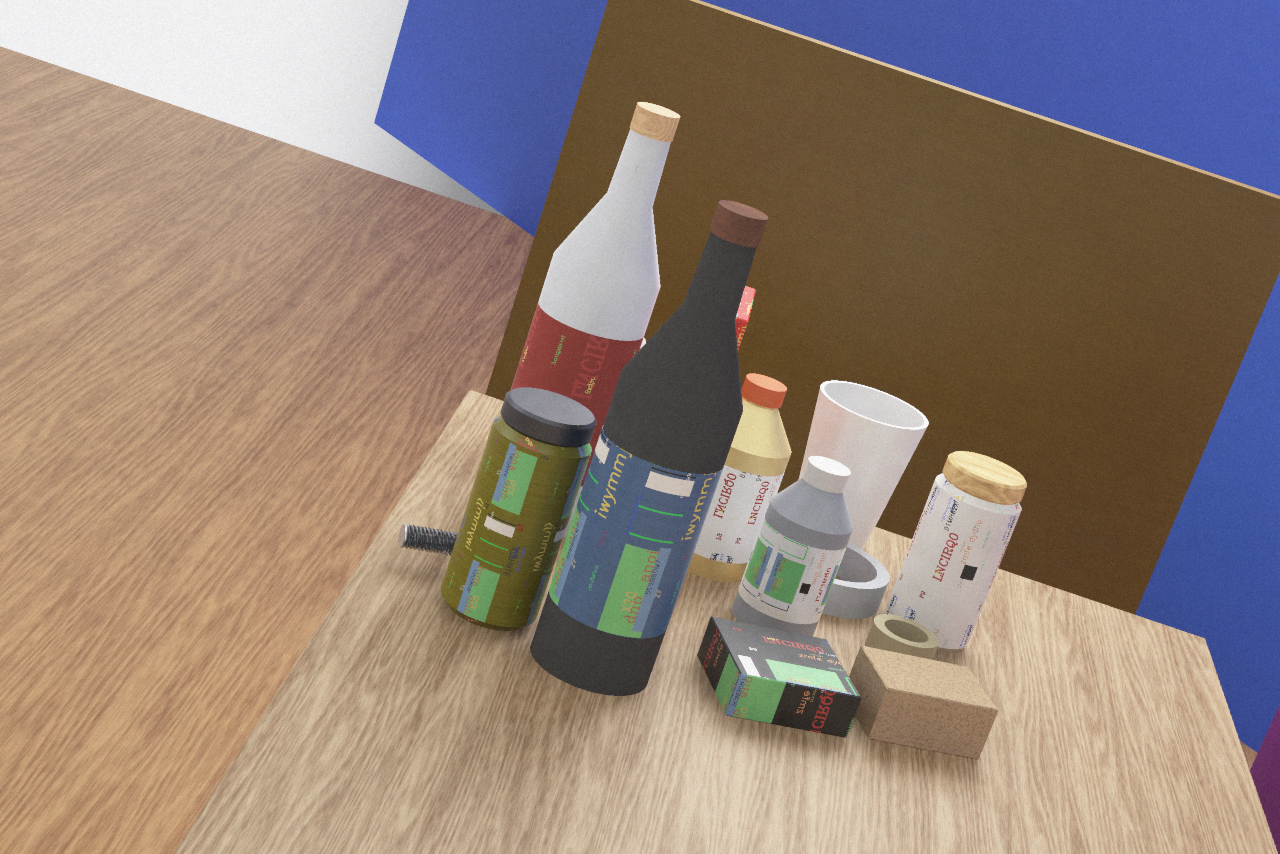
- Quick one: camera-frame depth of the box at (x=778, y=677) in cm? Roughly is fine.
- The camera is 141cm from the box at (x=778, y=677).
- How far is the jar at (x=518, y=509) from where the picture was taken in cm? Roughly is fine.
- Maybe 138cm.
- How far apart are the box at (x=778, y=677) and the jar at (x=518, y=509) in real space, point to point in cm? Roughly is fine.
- They're about 19cm apart.
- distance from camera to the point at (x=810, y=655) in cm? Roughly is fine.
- I'd estimate 145cm.
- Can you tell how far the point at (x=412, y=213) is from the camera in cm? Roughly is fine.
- It's 593cm away.
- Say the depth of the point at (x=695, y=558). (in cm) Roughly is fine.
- It's roughly 160cm from the lens.
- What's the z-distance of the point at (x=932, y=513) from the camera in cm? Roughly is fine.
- Around 159cm.
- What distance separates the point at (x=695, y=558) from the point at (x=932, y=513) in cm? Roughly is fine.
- I get 17cm.
